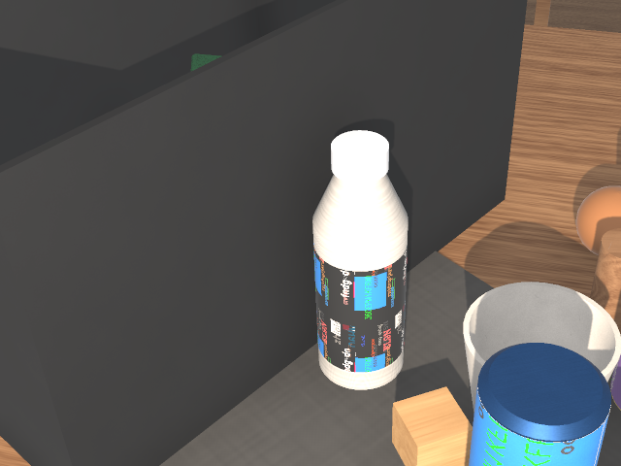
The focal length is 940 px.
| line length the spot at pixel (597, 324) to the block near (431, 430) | 104 millimetres |
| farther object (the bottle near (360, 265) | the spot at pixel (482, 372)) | the bottle near (360, 265) |
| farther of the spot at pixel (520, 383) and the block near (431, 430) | the block near (431, 430) |
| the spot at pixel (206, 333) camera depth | 500 millimetres |
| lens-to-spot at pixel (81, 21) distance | 669 millimetres |
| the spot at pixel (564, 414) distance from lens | 365 millimetres |
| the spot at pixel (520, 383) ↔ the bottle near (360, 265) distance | 140 millimetres |
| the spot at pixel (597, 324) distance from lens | 497 millimetres |
